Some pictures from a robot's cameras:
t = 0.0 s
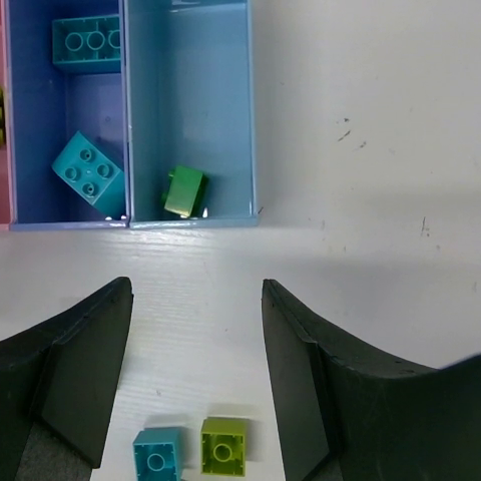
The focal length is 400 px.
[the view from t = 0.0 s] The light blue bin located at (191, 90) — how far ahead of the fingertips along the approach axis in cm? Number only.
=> 19
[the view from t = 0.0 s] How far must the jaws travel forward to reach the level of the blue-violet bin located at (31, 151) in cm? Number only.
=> 13
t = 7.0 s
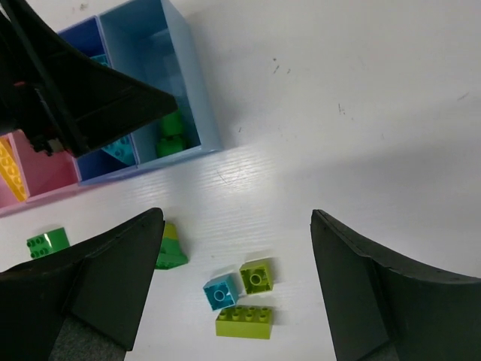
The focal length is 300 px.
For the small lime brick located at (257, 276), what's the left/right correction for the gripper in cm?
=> right by 2
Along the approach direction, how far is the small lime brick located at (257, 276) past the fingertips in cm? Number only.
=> 5
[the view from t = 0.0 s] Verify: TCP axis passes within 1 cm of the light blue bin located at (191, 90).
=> No.
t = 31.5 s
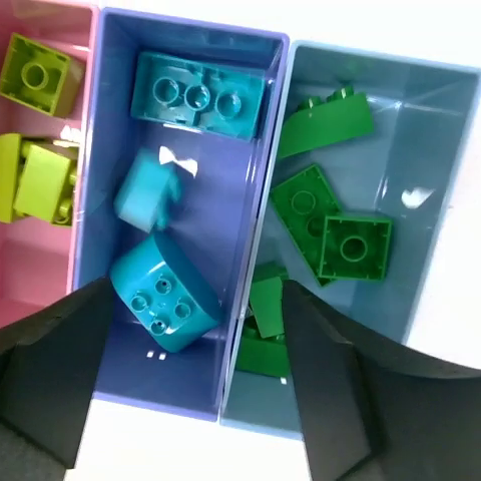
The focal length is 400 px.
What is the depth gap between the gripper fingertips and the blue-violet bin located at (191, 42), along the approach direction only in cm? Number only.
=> 10
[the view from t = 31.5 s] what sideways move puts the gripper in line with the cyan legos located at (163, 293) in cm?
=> left by 2
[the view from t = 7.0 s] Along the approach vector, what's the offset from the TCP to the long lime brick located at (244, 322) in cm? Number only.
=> 1
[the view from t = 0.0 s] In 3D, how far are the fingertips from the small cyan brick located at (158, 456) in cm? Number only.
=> 20
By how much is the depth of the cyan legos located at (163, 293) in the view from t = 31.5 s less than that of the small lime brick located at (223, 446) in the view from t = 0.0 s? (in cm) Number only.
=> 8
